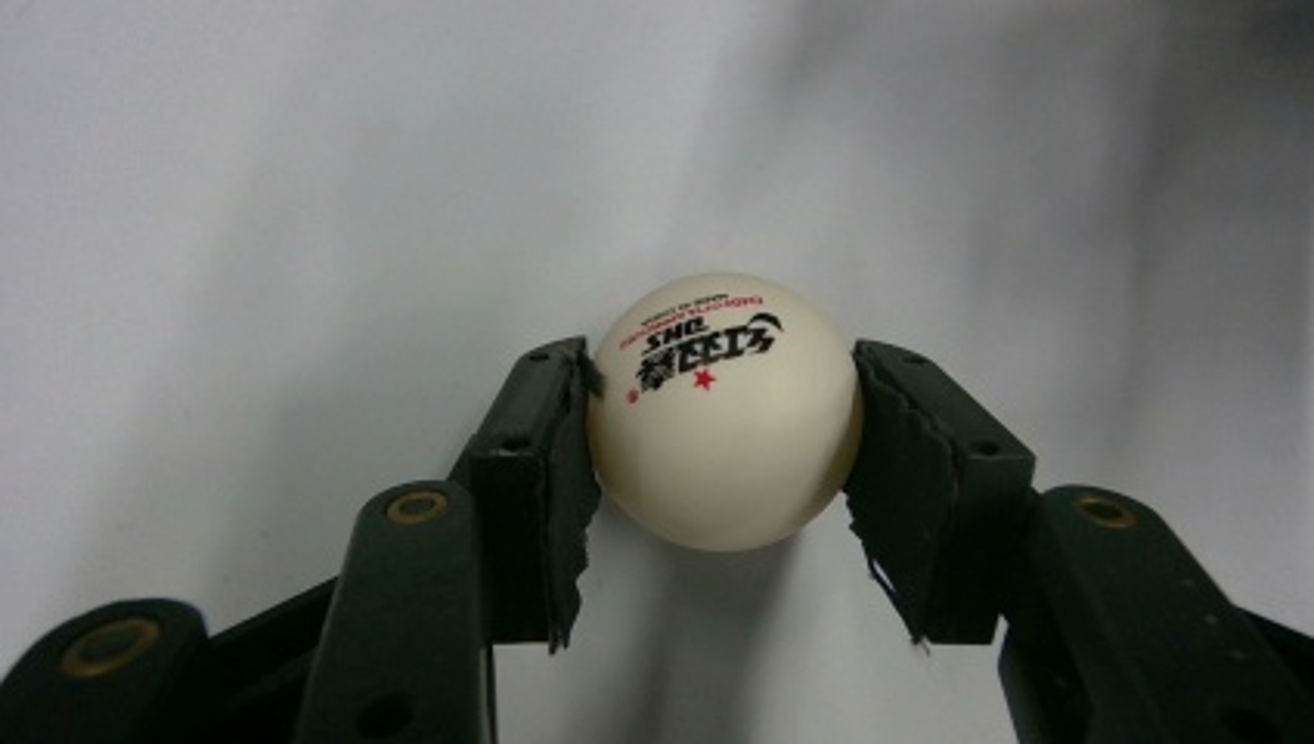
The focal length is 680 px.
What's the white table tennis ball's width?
The white table tennis ball: about 3.1 centimetres.
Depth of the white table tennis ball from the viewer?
7.1 centimetres from the camera.
